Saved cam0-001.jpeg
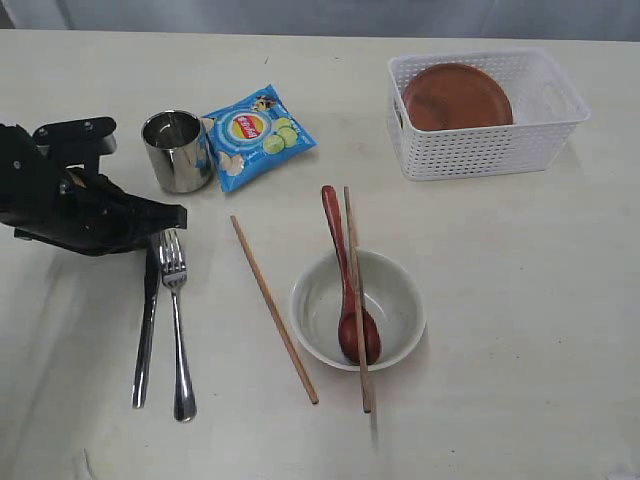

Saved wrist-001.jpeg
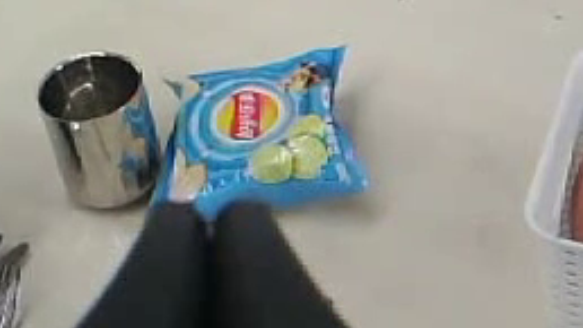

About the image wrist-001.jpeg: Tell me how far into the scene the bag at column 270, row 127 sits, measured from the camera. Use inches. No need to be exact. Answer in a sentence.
Its depth is about 27 inches.
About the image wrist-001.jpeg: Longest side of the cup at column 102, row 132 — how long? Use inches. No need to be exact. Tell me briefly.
Probably 4 inches.
